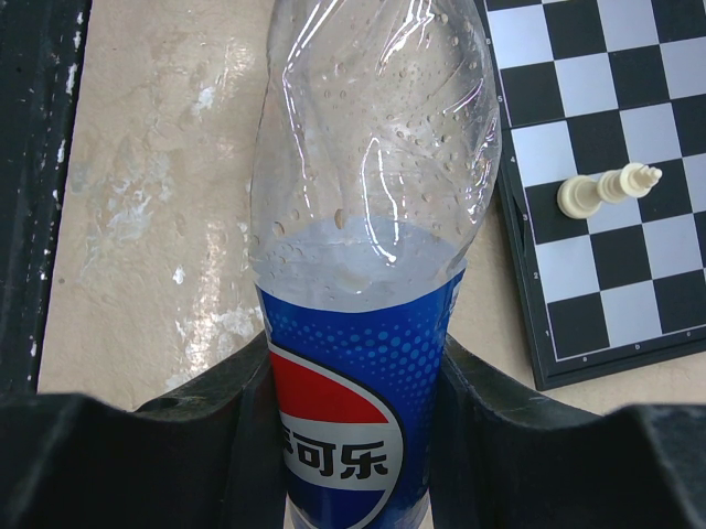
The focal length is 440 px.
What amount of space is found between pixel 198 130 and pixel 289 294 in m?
0.213

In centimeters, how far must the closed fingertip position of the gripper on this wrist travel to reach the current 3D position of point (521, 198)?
15.7

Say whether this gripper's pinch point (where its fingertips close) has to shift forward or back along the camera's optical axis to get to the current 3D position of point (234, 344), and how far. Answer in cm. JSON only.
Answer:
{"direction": "forward", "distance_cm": 11.0}

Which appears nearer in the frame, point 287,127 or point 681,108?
point 287,127

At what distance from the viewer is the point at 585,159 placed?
0.262 m

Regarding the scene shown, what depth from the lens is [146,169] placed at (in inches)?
10.08

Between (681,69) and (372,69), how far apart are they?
0.948ft

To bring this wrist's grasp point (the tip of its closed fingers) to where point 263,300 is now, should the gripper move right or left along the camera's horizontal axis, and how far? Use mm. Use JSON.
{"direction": "left", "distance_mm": 20}

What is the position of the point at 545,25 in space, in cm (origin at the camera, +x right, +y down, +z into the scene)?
(11.2, -14.9, 26.1)

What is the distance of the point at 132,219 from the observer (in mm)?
255

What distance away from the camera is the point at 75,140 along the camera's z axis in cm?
25.2

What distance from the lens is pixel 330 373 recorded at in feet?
0.289

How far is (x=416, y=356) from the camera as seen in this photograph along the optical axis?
0.092 metres

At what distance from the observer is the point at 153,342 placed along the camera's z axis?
0.838 ft

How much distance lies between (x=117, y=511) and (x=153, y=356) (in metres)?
0.252

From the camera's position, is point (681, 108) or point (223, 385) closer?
point (223, 385)

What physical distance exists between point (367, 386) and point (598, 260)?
0.226 metres

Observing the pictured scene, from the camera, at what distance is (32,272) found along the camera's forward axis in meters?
0.246

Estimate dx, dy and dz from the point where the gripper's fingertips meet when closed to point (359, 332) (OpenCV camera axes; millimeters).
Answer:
(1, -6, -65)

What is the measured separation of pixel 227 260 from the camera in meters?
0.260

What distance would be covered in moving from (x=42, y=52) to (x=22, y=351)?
173 mm

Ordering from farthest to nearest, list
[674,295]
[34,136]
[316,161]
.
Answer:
[674,295]
[34,136]
[316,161]

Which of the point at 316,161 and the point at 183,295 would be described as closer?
the point at 316,161

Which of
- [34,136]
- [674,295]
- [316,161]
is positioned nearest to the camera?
[316,161]

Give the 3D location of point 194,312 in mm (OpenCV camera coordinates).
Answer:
(-100, 25, 258)

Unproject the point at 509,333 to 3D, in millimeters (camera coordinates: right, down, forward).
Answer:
(94, 40, 277)

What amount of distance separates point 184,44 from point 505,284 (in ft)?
0.810
